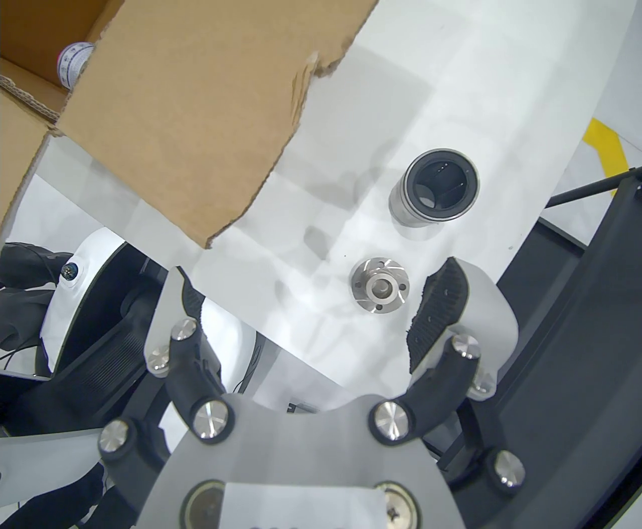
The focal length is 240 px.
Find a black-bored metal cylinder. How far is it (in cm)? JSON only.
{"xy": [434, 188], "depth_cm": 21.9}
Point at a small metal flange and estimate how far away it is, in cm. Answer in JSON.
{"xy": [379, 292], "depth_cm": 23.2}
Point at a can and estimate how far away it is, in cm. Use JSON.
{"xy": [76, 55], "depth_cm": 21.5}
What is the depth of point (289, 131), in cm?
8.1
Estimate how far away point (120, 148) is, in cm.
9.8
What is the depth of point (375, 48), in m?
0.234
